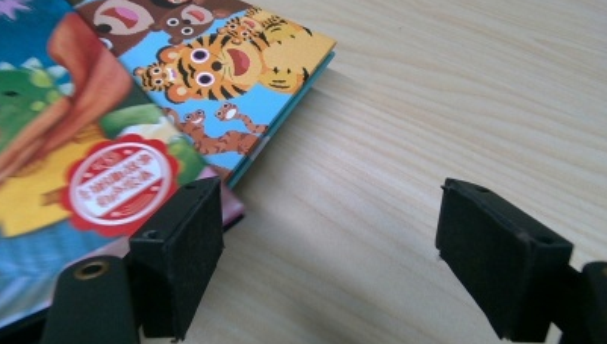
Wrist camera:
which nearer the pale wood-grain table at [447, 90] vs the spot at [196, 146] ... spot at [196, 146]
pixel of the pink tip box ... Can't see any pink tip box.
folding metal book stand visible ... N.
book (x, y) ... [129, 90]
